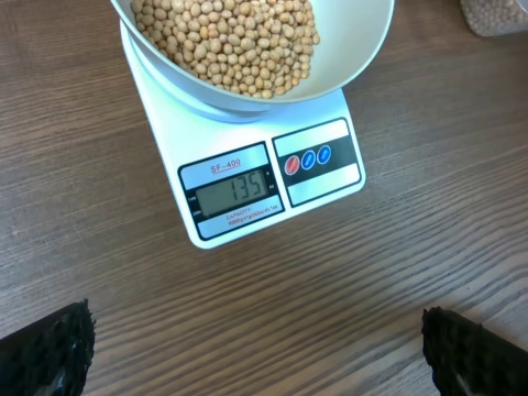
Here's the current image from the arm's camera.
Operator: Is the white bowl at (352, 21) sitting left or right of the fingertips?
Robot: right
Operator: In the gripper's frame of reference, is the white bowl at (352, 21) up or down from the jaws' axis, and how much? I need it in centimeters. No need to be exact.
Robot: up by 7 centimeters
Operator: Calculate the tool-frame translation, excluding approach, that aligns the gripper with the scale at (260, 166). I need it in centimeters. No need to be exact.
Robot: left by 1 centimeter / down by 2 centimeters
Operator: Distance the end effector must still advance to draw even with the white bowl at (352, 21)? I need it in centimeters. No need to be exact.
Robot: 19 centimeters
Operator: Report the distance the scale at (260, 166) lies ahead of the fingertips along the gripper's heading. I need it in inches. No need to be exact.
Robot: 7 inches
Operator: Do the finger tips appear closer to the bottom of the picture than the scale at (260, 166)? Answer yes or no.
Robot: yes
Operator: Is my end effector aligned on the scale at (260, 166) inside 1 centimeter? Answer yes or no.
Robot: no
